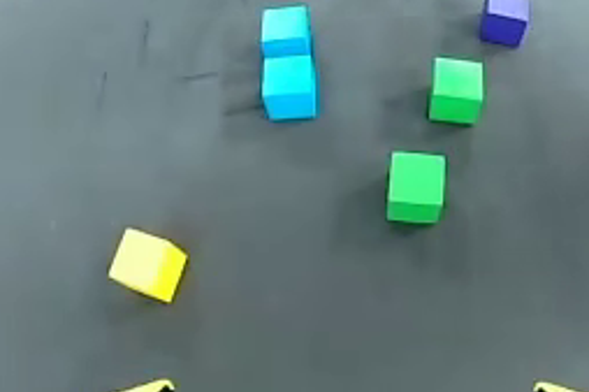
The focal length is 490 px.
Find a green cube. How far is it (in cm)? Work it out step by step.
Location: (413, 191)
Edge pixels: (413, 220), (419, 153)
Apparent span = √((419 − 413)² + (220 − 153)²) = 67 px
Real span ≈ 3.7 cm
Depth = focal length × real span / apparent span = 490 × 3.7 / 67 = 27.1 cm
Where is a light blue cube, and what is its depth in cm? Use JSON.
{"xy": [286, 26], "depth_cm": 30.7}
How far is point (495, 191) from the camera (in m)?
0.292
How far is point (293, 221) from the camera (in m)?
0.290
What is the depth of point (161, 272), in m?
0.253
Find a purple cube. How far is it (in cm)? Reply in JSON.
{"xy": [506, 5], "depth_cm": 30.9}
